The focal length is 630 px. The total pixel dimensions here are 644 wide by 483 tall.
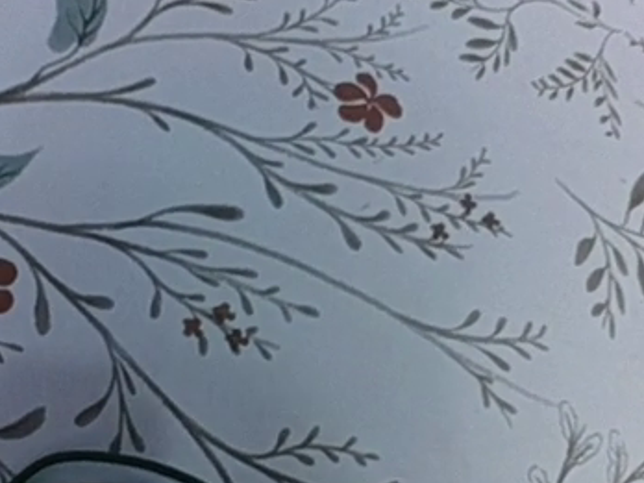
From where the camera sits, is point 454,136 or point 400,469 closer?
point 400,469

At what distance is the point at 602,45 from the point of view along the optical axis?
0.534ft

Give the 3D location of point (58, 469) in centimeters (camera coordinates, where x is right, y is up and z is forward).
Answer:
(-5.0, -4.2, 10.6)

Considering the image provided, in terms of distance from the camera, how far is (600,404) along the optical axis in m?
0.137

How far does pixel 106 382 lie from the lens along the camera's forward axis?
0.112m

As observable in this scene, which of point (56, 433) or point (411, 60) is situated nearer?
point (56, 433)

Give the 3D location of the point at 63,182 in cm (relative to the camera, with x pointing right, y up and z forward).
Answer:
(-5.1, 1.2, 11.9)

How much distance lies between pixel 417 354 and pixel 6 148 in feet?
0.312

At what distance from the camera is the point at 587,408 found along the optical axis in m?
0.136

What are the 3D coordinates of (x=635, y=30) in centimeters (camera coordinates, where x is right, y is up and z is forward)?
(9.4, 6.5, 16.9)

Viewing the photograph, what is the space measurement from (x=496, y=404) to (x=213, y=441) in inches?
2.40

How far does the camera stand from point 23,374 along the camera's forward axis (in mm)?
108

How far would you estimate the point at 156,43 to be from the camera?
0.130m

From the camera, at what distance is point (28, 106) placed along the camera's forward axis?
12.0cm

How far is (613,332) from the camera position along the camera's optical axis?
142mm

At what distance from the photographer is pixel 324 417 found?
0.121 meters

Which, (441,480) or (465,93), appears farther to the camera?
(465,93)

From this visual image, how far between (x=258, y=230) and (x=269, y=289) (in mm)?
12

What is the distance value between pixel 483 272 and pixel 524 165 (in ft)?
0.098

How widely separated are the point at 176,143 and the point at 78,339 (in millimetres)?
44
